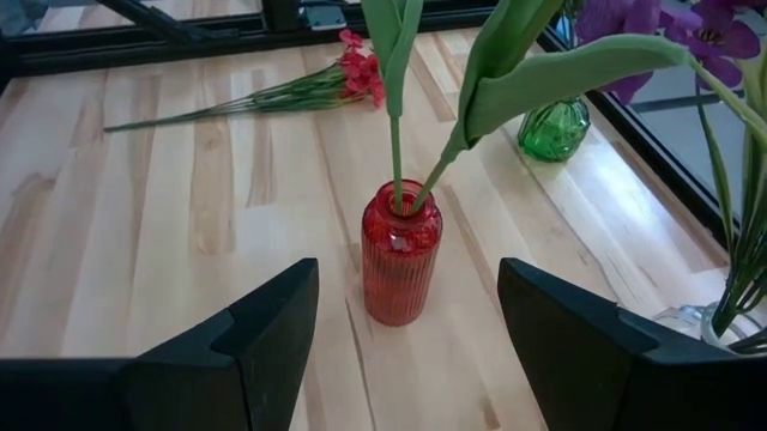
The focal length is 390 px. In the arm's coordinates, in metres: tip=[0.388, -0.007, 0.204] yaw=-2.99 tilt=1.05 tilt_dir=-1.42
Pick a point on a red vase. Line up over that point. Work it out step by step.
Red vase: at (400, 237)
Where the gripper would land: (397, 429)
Offset right in the image ≈ 0.000 m
Offset up in the image ≈ 0.082 m
Image right, in the arm's axes = (cos(yaw), sin(yaw)) = (cos(-2.99), sin(-2.99)) = (-0.989, -0.151)
Image up, in the arm's axes = (-sin(yaw), cos(yaw)) = (0.151, -0.989)
Move = offset right * image right + offset up * image up = 0.000 * (-0.989, -0.151) + 0.082 * (0.151, -0.989) = (0.012, -0.081) m
New position = tip + move = (0.388, -0.007) + (0.012, -0.081) = (0.400, -0.088) m
Distance to move = sqrt(0.012^2 + (-0.081)^2) = 0.082 m
Lined up to begin with (within 0.02 m)? 0.082 >= 0.02, so no
